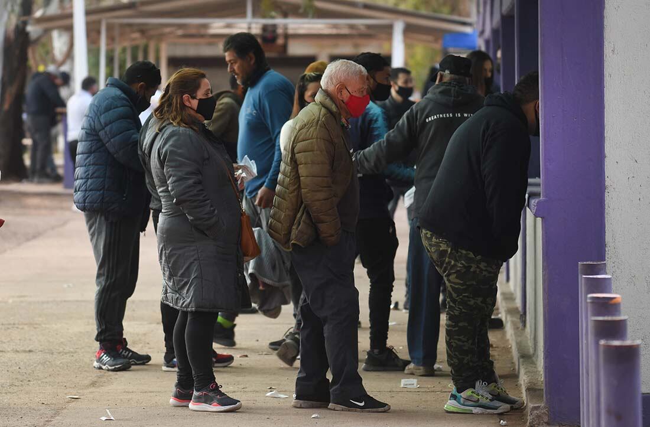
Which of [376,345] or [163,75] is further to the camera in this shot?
[163,75]

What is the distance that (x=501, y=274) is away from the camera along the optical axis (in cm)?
2125

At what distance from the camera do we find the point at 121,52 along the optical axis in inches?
2552

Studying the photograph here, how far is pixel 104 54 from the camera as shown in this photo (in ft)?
140

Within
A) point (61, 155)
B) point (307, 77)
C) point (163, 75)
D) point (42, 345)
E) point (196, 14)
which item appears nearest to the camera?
point (307, 77)

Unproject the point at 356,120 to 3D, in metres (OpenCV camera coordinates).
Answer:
(0.20, -0.59, 14.04)

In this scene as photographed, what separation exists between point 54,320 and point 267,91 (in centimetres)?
430

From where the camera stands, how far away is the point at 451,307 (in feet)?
38.0

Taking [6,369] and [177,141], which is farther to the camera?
[6,369]

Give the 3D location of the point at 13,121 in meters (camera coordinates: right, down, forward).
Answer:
(-6.37, -1.88, 45.72)

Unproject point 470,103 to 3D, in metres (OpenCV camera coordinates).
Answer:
(0.84, -0.64, 12.95)

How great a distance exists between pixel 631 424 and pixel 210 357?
572 cm

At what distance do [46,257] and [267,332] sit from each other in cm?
939

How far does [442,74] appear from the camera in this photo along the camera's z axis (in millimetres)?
13109

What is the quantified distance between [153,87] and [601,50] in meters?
4.49

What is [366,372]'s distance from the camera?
46.3ft

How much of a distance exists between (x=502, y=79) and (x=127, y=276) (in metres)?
6.10

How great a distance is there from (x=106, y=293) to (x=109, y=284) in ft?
0.20

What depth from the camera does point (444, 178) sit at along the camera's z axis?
11266mm

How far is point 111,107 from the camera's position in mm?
13664

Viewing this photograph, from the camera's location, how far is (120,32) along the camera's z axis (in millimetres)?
46062

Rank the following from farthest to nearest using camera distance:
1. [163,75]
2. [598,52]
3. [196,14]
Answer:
[163,75], [196,14], [598,52]

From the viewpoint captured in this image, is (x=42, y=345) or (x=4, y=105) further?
(x=4, y=105)
